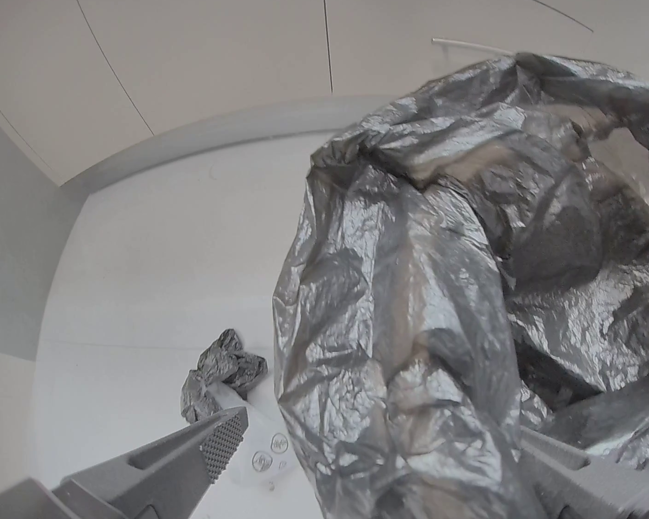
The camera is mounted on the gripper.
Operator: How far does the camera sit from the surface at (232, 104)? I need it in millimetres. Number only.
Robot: 405
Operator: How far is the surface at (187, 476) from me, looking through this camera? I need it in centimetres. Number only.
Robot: 4.7
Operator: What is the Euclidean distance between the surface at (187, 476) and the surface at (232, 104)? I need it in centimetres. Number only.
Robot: 51.9
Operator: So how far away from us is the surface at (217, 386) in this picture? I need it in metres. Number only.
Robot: 0.238
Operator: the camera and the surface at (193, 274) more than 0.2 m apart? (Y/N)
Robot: Y.
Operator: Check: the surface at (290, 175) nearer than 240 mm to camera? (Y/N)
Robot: N.
